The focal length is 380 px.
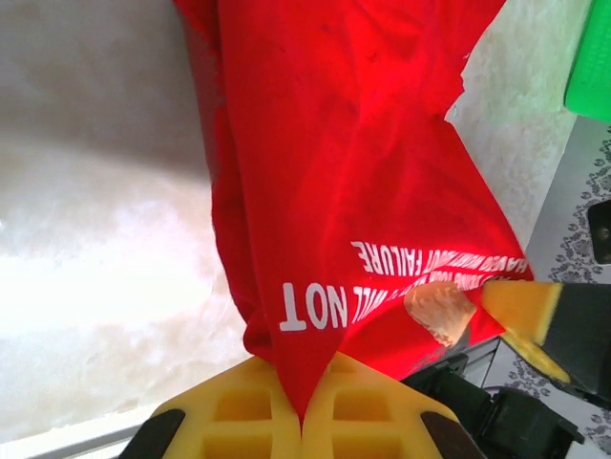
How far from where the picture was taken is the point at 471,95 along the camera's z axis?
32.1 cm

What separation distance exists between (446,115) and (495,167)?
0.525ft

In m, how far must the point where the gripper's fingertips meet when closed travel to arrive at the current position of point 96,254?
0.096

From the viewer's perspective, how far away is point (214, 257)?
0.602 ft

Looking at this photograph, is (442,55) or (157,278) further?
(442,55)

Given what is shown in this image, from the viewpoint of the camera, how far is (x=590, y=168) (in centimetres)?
65.6

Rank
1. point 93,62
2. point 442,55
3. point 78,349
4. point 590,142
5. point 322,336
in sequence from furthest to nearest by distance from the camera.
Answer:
point 590,142, point 442,55, point 78,349, point 93,62, point 322,336

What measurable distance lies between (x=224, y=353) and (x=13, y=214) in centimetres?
12.5

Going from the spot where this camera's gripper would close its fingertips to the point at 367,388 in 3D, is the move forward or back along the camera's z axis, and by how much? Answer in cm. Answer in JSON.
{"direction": "back", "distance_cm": 2.2}

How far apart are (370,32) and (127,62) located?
0.409ft

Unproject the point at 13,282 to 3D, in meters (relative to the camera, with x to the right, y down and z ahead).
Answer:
(-0.097, 0.017, 0.127)

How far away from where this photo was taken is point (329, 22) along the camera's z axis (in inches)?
6.57

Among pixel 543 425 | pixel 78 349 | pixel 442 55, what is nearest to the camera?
pixel 78 349

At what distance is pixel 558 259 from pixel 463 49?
561mm

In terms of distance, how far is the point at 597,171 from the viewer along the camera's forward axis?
650 millimetres

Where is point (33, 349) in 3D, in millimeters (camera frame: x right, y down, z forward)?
(-99, 43, 138)

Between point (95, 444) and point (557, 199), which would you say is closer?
point (95, 444)

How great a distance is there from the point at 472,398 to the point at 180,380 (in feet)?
1.280

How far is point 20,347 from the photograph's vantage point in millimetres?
135

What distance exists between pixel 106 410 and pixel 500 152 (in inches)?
16.98

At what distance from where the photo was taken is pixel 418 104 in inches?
9.57

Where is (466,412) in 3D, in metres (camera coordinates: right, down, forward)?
(0.197, 0.212, 0.439)

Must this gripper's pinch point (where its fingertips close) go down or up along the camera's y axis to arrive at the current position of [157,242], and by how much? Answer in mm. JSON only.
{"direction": "up", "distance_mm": 30}

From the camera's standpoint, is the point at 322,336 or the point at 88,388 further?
the point at 88,388

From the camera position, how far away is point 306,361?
72mm

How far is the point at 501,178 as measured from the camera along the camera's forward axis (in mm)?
443

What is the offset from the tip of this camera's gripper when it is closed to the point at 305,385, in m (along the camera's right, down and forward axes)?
(0.000, -0.005, -0.023)
